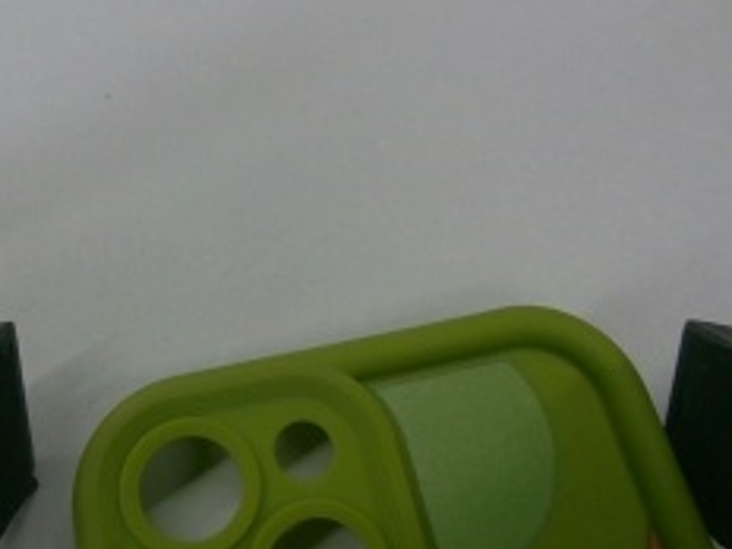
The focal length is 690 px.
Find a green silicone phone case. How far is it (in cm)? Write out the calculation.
Pixel: (440, 449)
Edges: (77, 493), (686, 493)
Apparent size = 686 - 77 = 609 px
Physical size ~ 7.7 cm
Distance from the camera = focal length * physical size / apparent size = 690 * 7.7 / 609 = 8.7 cm
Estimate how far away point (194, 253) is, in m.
0.113
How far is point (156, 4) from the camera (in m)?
0.133
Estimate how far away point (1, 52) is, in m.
0.128
